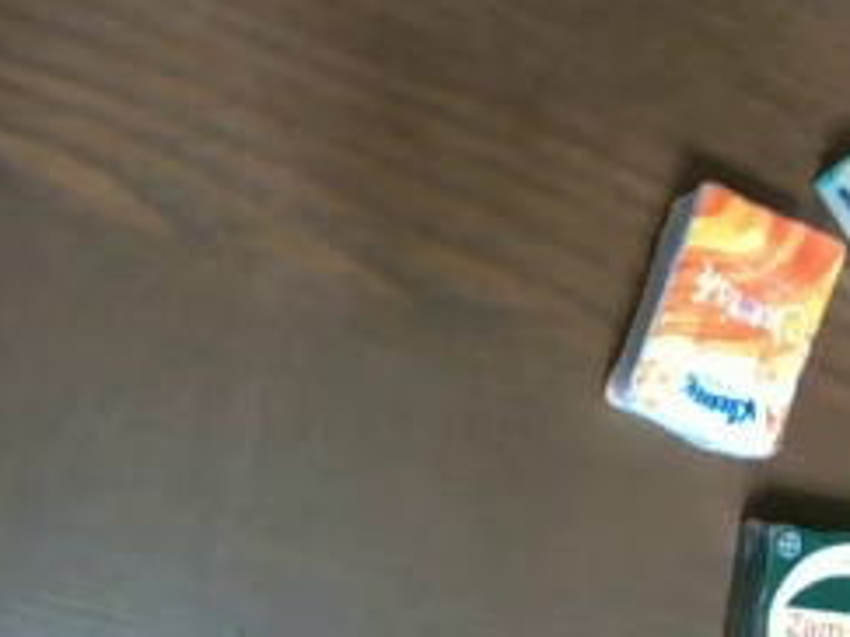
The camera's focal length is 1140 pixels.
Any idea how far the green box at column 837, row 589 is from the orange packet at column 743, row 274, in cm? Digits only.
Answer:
10.4
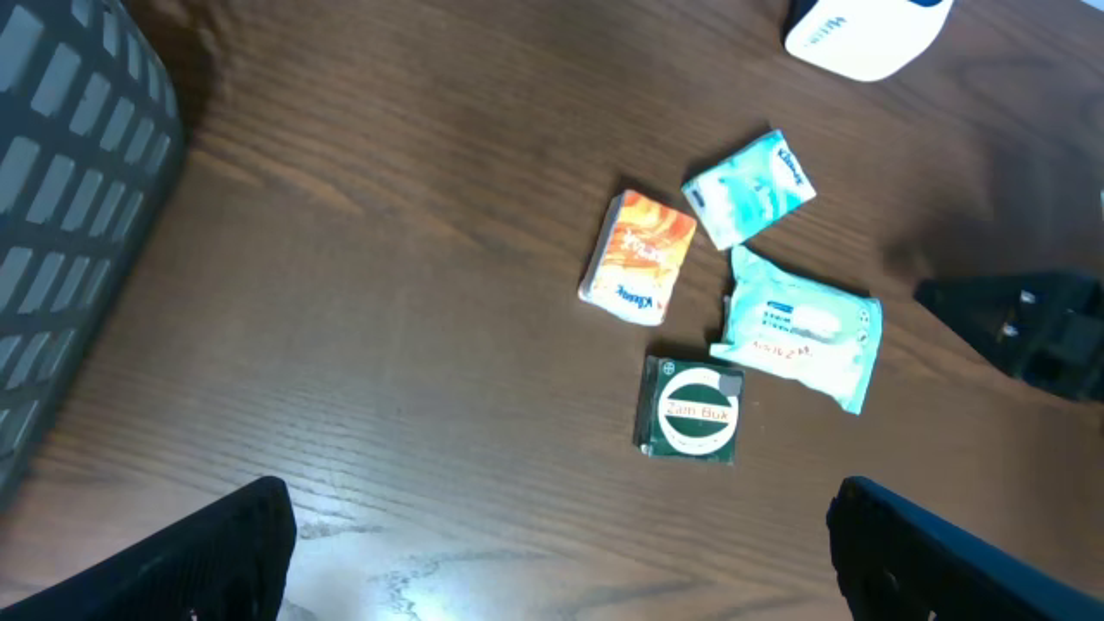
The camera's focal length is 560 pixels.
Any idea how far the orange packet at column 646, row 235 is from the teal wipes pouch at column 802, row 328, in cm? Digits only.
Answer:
12.3
